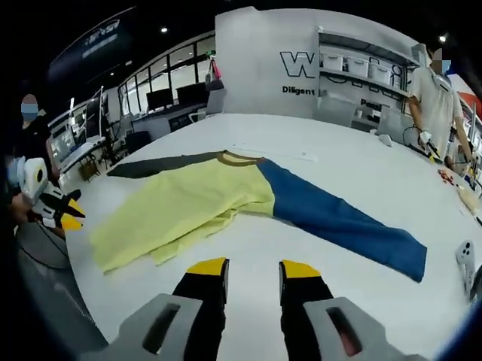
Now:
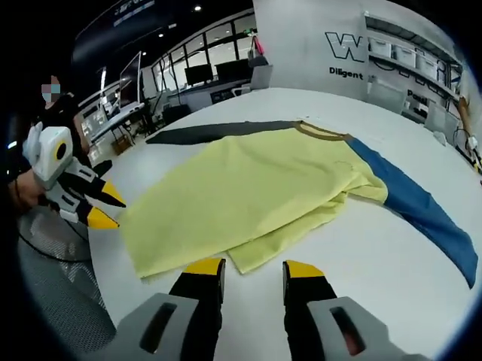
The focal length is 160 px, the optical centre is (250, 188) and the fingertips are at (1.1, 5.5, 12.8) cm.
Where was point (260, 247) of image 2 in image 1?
[167, 248]
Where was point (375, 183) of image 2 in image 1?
[265, 199]
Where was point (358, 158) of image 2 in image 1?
[262, 178]
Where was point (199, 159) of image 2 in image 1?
[141, 191]
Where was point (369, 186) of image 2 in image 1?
[255, 203]
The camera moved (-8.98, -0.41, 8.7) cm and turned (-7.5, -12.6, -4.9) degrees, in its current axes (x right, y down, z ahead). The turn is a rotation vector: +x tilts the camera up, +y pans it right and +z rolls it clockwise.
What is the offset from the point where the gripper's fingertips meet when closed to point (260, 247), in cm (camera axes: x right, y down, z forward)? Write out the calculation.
In image 1: (167, 248)
Lens distortion: too large to triangulate
Depth ≈ 14.5 cm
Right of the camera ≈ 1.0 cm
Down from the camera ≈ 5.6 cm
Offset = (right, down, depth) − fingertips = (1.0, 5.6, 14.5) − (1.1, 5.5, 12.8) = (-0.1, 0.1, 1.7) cm
Between the fingers? no
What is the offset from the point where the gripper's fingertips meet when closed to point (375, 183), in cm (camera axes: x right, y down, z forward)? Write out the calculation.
In image 1: (265, 199)
Lens distortion: too large to triangulate
Depth ≈ 17.0 cm
Right of the camera ≈ 17.2 cm
Down from the camera ≈ -0.6 cm
Offset = (right, down, depth) − fingertips = (17.2, -0.6, 17.0) − (1.1, 5.5, 12.8) = (16.1, -6.1, 4.2) cm
Between the fingers? no
